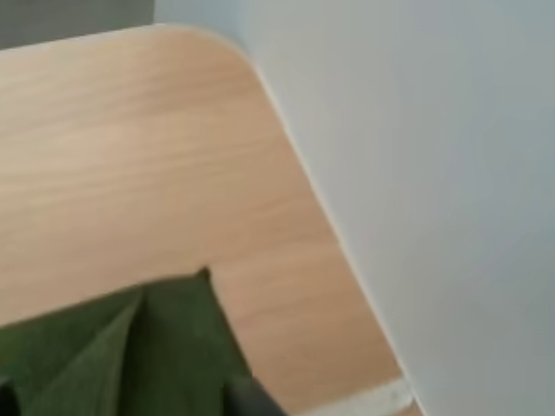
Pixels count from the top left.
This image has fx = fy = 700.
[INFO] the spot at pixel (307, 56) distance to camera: 308 millimetres
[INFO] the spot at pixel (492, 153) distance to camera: 211 millimetres
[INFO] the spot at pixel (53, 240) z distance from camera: 290 millimetres
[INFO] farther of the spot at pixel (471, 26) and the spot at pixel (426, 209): the spot at pixel (426, 209)
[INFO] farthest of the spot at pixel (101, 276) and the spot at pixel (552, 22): the spot at pixel (101, 276)
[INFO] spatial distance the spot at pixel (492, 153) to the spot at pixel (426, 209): 44 millimetres
